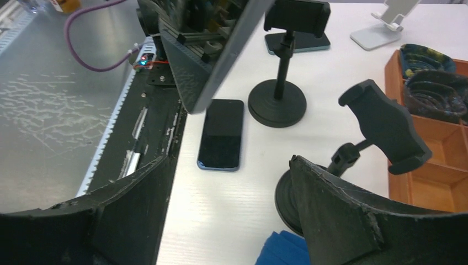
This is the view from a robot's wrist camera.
Operator: Is the blue cloth at x=285, y=247 positioned less than 100 millimeters from the arm's fingertips? (Y/N)
Robot: N
